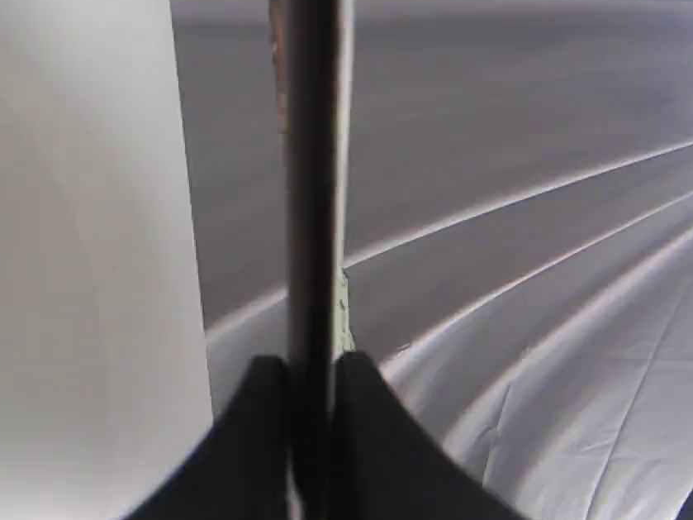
Camera distance of the spot at (x=249, y=347), in m?
Answer:
1.68m
What's the depth to the spot at (x=159, y=4), in m?
Answer:
0.50m
At what distance from the camera does the spot at (x=621, y=376) appear, in m?
Answer:
1.70m
How far back from the lens is the spot at (x=394, y=107), in m?
Answer:
1.36m
camera distance: the spot at (x=659, y=41) less than the spot at (x=116, y=148)?
Answer:
no
Camera distance of the spot at (x=666, y=97), in m?
Answer:
1.36m
Judging from the image, how far is the spot at (x=159, y=4) from the spot at (x=116, y=148), in m?
Answer:
0.12m
